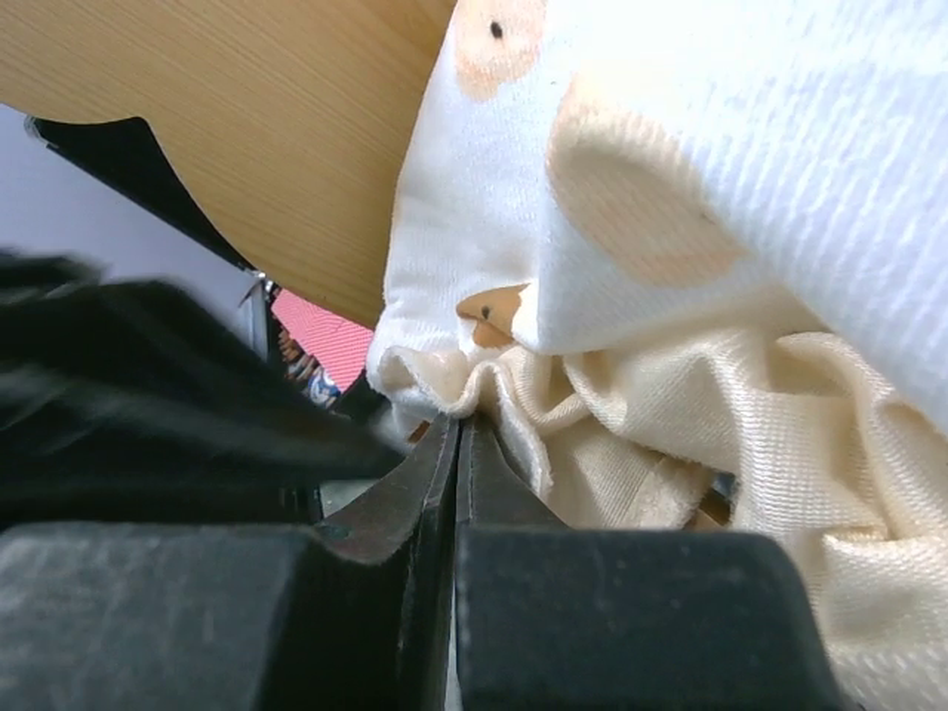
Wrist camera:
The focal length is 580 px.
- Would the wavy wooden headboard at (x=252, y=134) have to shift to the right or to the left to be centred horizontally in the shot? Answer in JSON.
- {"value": "right"}
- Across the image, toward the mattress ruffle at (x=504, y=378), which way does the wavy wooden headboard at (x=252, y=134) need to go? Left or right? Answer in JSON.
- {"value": "right"}
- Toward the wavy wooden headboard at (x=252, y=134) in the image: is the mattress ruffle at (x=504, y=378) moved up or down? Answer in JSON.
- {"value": "up"}
